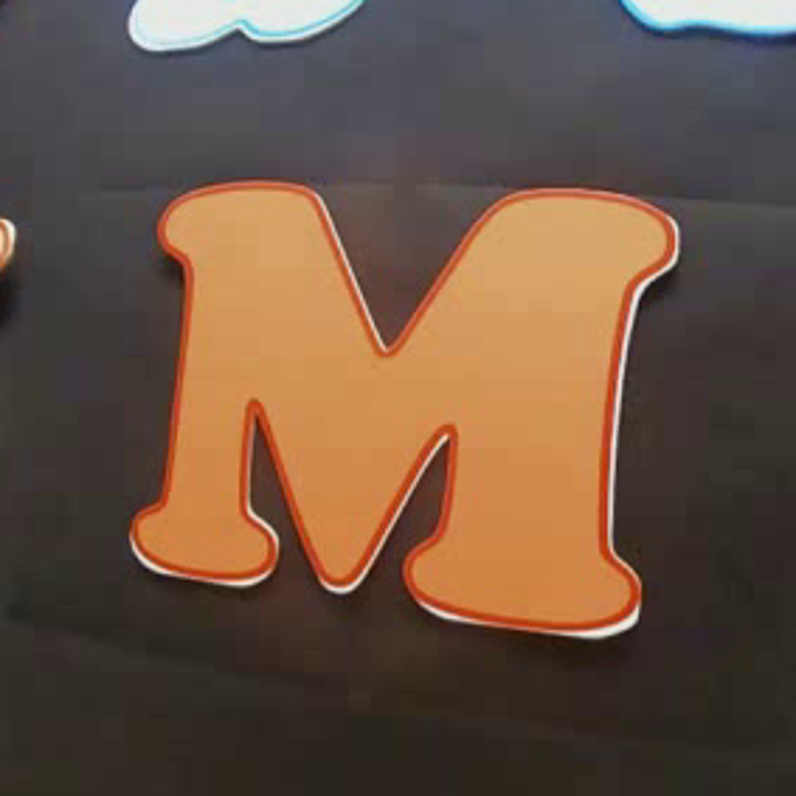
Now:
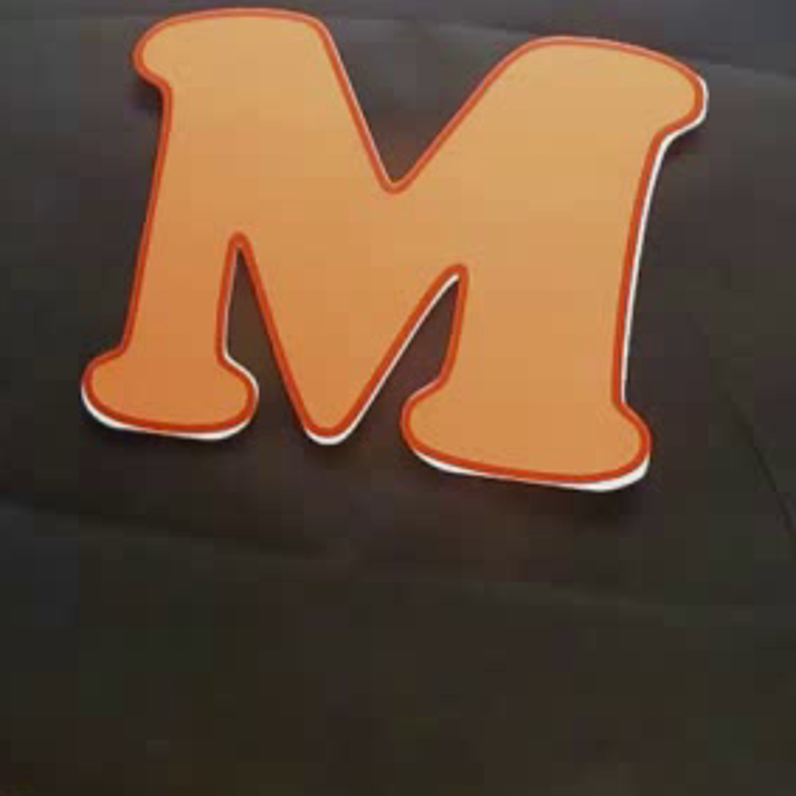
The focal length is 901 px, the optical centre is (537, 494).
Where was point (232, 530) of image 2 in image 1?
[266, 666]
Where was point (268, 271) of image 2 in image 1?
[281, 434]
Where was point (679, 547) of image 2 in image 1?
[679, 689]
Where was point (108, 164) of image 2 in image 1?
[143, 333]
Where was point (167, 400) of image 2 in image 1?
[202, 551]
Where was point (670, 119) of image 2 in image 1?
[644, 265]
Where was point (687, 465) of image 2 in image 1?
[681, 611]
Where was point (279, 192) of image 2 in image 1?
[287, 360]
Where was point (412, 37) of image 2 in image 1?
[399, 200]
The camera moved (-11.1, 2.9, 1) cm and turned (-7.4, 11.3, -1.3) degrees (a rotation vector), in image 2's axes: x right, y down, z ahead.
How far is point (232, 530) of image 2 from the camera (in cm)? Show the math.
Same point in image 1: (266, 666)
Lens distortion: too large to triangulate
Estimated depth ≈ 54.6 cm
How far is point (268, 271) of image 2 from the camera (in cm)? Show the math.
Same point in image 1: (281, 434)
Lens distortion: too large to triangulate
Estimated depth ≈ 50.5 cm
